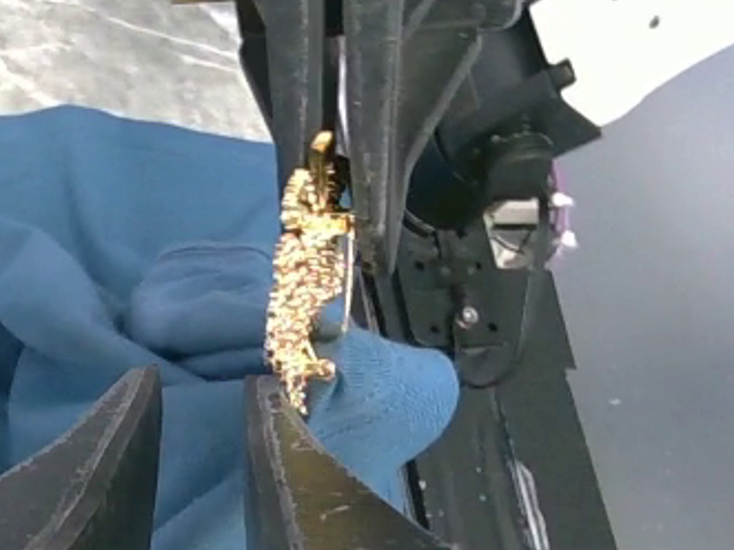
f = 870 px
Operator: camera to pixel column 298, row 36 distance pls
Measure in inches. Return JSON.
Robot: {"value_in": 5.4}
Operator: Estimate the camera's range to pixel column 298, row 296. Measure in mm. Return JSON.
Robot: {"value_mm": 134}
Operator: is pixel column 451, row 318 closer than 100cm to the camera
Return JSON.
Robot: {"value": true}
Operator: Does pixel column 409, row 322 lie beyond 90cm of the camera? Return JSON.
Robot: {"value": false}
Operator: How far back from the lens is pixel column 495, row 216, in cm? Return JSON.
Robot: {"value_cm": 55.7}
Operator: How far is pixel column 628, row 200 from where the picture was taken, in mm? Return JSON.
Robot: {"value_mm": 639}
